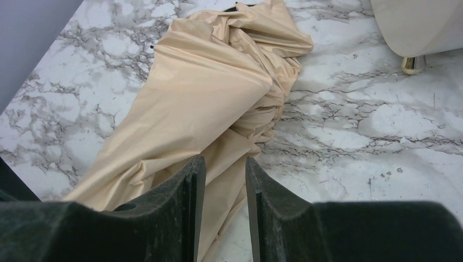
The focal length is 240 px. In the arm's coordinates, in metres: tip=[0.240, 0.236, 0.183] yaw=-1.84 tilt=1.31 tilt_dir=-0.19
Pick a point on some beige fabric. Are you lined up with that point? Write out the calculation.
Beige fabric: pixel (206, 110)
Spot straight below the gripper: (267, 201)
Error right in the image ≈ -0.023 m
Error up in the image ≈ 0.052 m
Image right, in the arm's axes = (cos(yaw), sin(yaw)) = (cos(-1.84), sin(-1.84)) = (-0.266, -0.964)
Image up, in the arm's axes = (-sin(yaw), cos(yaw)) = (0.964, -0.266)
Move = error right × image right + error up × image up = -0.023 × (-0.266, -0.964) + 0.052 × (0.964, -0.266) = (0.056, 0.008) m
Target = tip + move = (0.240, 0.236) + (0.056, 0.008) = (0.296, 0.244) m
Length of the move = √(0.056² + 0.008²) = 0.057 m
Lined up (within 0.02 m)? 0.057 ≥ 0.02, so no
